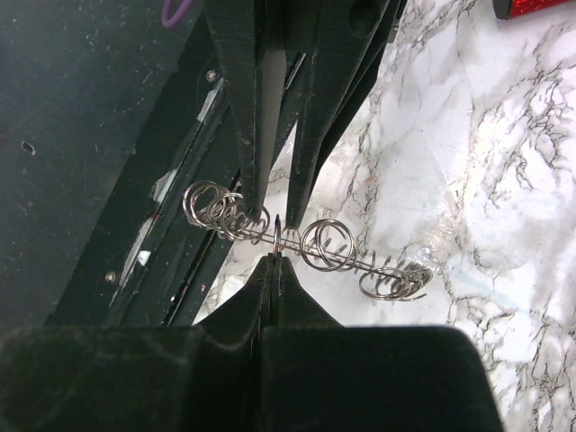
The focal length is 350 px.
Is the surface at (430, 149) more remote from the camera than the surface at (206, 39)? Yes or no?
No

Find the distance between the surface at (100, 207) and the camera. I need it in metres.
0.388 meters

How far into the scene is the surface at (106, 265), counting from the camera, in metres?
0.377 meters

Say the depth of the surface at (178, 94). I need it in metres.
0.382 meters

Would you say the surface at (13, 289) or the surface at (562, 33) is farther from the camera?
The surface at (13, 289)

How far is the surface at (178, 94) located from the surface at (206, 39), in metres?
0.067 meters

